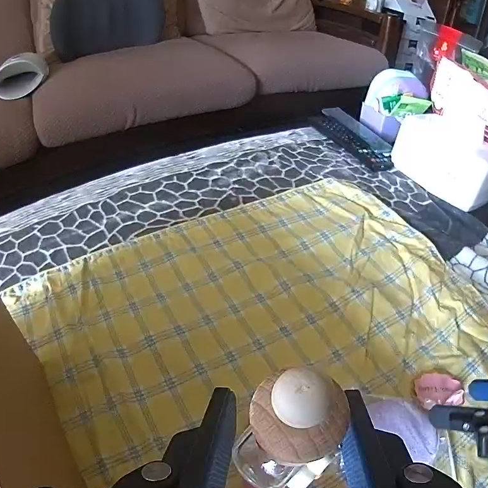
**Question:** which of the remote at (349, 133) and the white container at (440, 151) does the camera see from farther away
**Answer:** remote

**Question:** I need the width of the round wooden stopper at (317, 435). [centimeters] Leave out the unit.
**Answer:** 2.9

